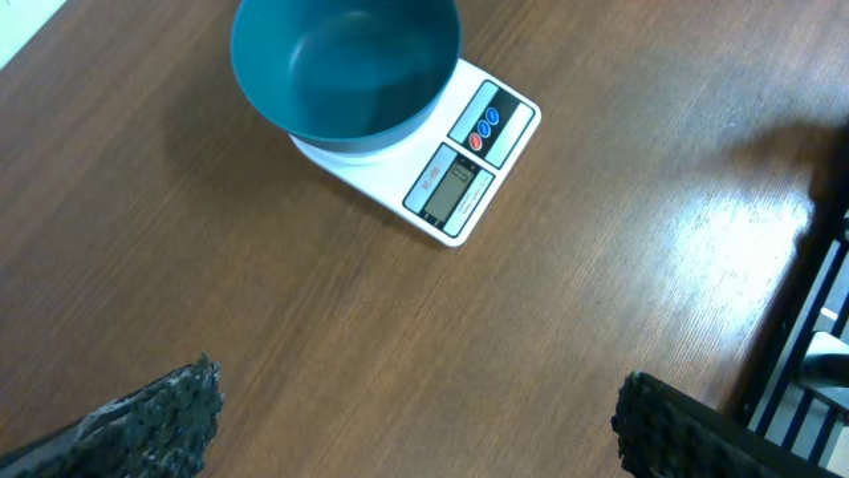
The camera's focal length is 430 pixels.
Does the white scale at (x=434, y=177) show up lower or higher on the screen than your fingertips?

Higher.

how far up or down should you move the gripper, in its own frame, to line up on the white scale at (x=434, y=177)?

4.4 centimetres down.

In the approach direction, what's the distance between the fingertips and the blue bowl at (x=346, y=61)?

Approx. 33.7 centimetres.

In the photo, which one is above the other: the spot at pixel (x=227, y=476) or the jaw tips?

The jaw tips.

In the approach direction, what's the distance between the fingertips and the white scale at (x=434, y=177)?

Approx. 28.8 centimetres.

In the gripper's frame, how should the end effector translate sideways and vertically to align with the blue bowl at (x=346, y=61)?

6.9 centimetres to the left; 4.6 centimetres up.

